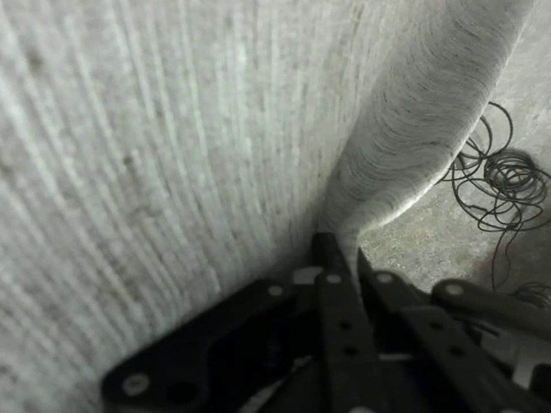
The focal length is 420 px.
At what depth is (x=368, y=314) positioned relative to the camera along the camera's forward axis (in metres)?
0.128

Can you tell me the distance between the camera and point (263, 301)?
115 millimetres

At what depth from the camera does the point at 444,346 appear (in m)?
0.092

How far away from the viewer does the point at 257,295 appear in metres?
0.117

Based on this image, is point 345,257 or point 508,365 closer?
point 508,365

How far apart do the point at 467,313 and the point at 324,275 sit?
0.040 metres

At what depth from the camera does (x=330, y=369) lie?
0.272 ft

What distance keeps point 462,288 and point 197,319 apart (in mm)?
75

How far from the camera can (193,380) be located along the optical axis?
0.088 meters

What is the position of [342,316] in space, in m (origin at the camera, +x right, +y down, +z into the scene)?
(0.016, 0.027, 0.102)

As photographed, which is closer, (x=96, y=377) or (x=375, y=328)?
(x=96, y=377)

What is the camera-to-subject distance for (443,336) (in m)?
0.095

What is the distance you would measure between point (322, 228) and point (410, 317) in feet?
0.220

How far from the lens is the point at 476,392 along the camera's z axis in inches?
3.02

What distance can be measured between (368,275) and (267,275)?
33mm

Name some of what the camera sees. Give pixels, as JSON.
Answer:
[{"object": "curtain", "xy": [144, 144]}]

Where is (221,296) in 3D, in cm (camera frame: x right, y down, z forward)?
(-1.6, 2.6, 12.3)
